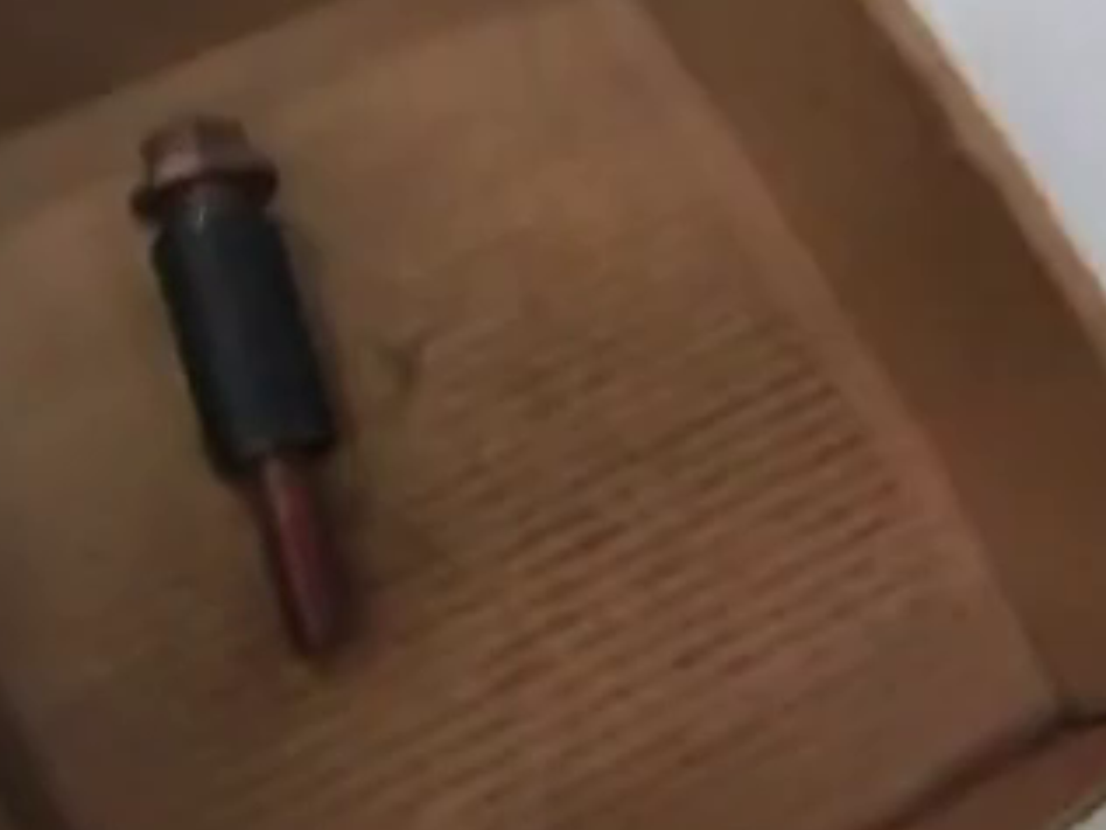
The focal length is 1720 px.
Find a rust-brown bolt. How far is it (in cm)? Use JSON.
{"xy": [208, 183], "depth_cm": 23.3}
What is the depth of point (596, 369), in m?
0.248
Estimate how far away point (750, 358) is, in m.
0.251
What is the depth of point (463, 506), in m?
0.241
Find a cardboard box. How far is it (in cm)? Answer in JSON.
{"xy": [799, 548], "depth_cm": 24.6}
